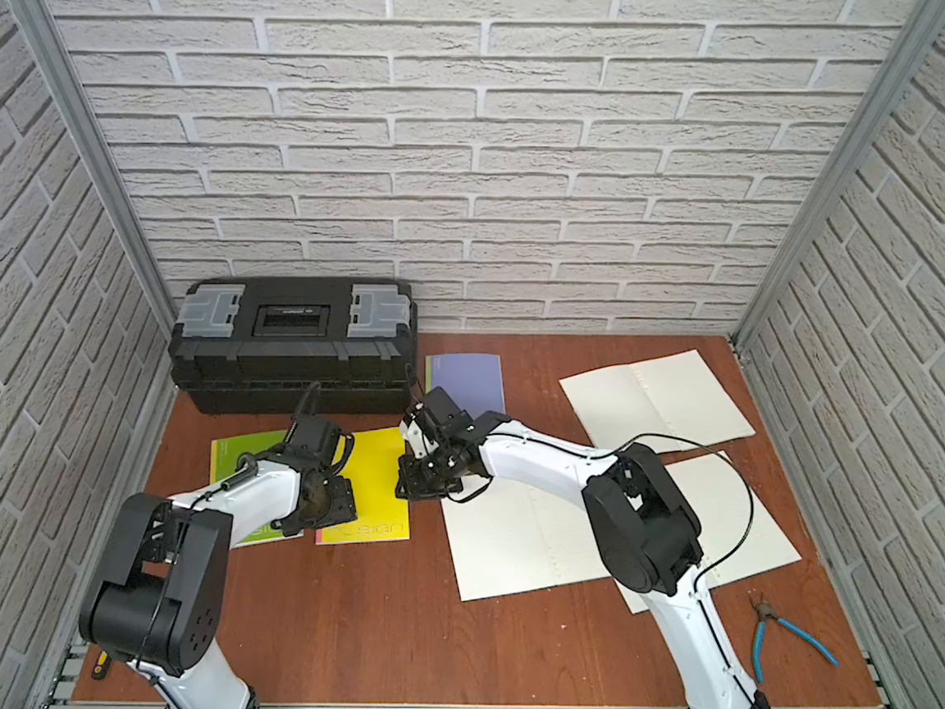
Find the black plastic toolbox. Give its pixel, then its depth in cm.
(248, 345), 97.1 cm
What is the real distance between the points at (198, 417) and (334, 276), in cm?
36.8
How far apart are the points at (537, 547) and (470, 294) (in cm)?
52.4
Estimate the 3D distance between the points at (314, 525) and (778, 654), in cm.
68.7
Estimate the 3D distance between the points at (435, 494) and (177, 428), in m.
0.516
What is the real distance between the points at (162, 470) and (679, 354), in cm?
100.5
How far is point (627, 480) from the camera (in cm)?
63.4
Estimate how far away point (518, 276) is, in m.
1.164
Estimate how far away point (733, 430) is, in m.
1.086
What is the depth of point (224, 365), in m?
0.971
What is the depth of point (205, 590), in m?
0.479
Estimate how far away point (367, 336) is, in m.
0.991
